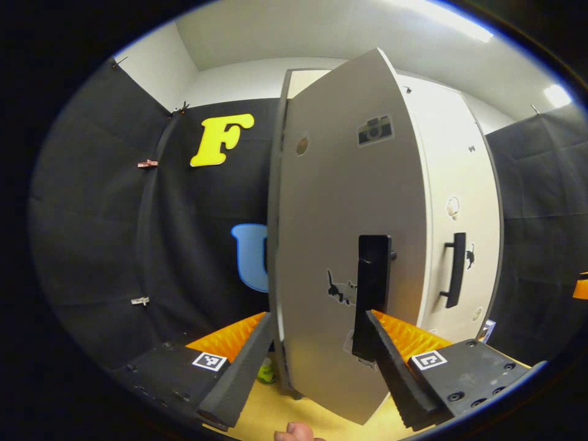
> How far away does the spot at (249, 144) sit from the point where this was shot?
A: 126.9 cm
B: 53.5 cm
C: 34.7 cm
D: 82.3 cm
D: 82.3 cm
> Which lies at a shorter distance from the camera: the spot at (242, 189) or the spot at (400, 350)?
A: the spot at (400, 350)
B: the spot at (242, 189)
A: the spot at (400, 350)
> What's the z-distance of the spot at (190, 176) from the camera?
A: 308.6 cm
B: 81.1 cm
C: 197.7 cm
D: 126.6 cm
B: 81.1 cm
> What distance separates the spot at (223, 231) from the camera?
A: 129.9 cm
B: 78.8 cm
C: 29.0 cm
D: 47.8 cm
B: 78.8 cm
